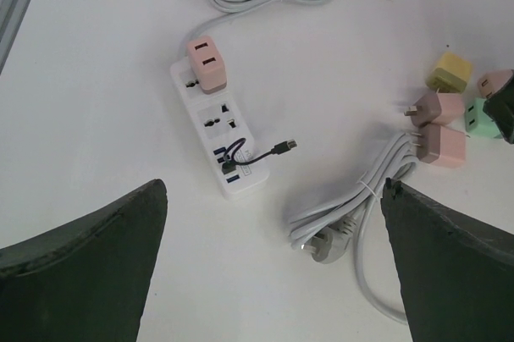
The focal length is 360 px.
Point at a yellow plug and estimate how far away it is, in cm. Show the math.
Position in the image: (449, 78)
Endpoints: (435, 68), (467, 83)
Apparent span = sqrt((467 - 435)**2 + (83 - 68)**2) = 35 px
Physical span ~ 4.2 cm
Distance = focal length * physical span / apparent span = 360 * 4.2 / 35 = 43.2 cm
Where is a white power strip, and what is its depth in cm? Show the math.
Position in the image: (217, 120)
Endpoints: (184, 58), (252, 192)
Apparent span = sqrt((252 - 184)**2 + (192 - 58)**2) = 150 px
Physical span ~ 16.4 cm
Distance = focal length * physical span / apparent span = 360 * 16.4 / 150 = 39.4 cm
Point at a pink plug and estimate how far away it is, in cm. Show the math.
Position in the image: (441, 141)
Endpoints: (419, 141), (465, 150)
Apparent span = sqrt((465 - 419)**2 + (150 - 141)**2) = 47 px
Physical span ~ 4.9 cm
Distance = focal length * physical span / apparent span = 360 * 4.9 / 47 = 37.5 cm
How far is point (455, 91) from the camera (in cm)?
43.6
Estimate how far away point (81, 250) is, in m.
0.08
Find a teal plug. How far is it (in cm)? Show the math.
Position in the image: (481, 127)
Endpoints: (471, 104), (485, 137)
Apparent span = sqrt((485 - 471)**2 + (137 - 104)**2) = 36 px
Physical span ~ 4.2 cm
Distance = focal length * physical span / apparent span = 360 * 4.2 / 36 = 42.0 cm
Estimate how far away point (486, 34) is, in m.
0.50
